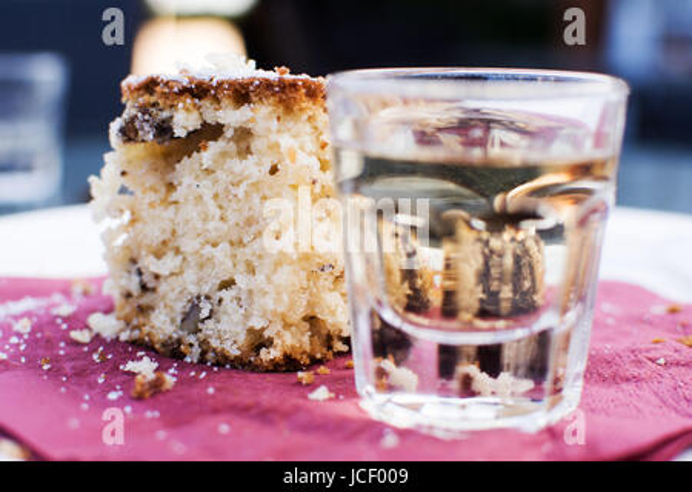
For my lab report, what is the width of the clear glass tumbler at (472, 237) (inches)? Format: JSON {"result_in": 1.7}
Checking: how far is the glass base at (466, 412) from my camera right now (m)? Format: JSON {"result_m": 0.200}
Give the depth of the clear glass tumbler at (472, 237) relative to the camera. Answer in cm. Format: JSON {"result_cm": 20.3}
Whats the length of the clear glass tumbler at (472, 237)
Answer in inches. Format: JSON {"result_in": 2.4}
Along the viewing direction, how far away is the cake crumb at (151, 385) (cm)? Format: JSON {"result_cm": 21.3}
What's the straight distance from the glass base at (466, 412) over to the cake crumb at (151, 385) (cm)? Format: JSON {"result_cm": 5.7}
